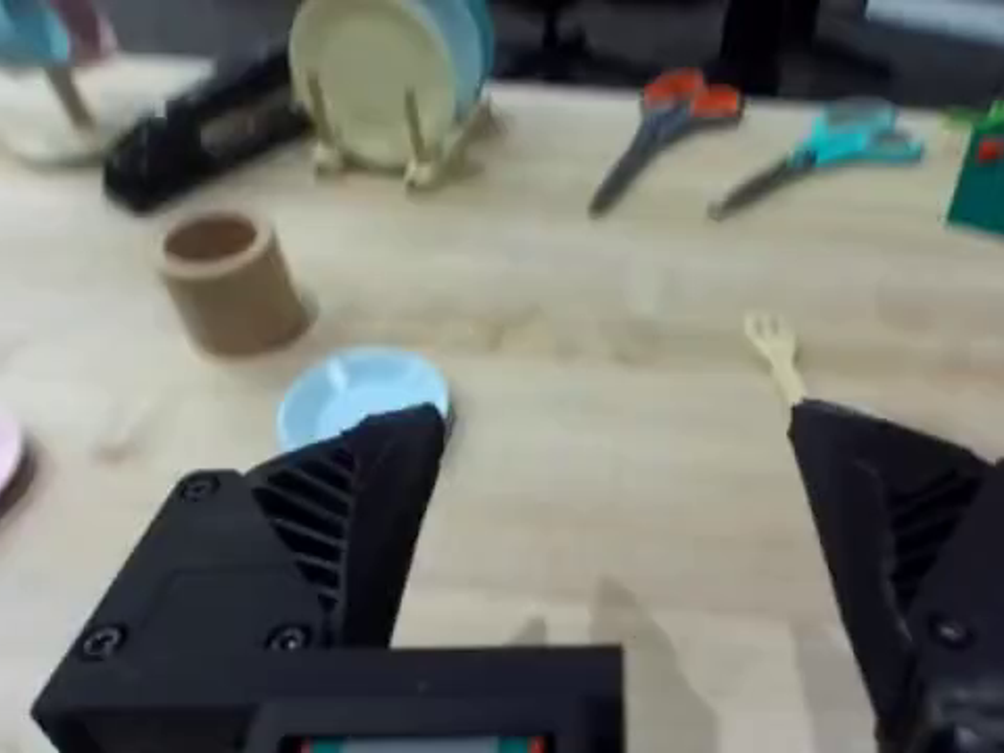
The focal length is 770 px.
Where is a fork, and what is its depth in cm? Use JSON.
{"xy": [770, 354], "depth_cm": 41.1}
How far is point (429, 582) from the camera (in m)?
0.319
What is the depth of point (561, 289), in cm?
45.0
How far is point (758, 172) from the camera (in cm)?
53.9
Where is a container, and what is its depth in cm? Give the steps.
Pixel: (233, 277)
Endpoints: (199, 214), (263, 353)
Apparent size = sqrt((263 - 199)**2 + (353 - 214)**2) = 153 px
Actual size ~ 7.8 cm
Depth = focal length * actual size / apparent size = 770 * 7.8 / 153 = 39.3 cm
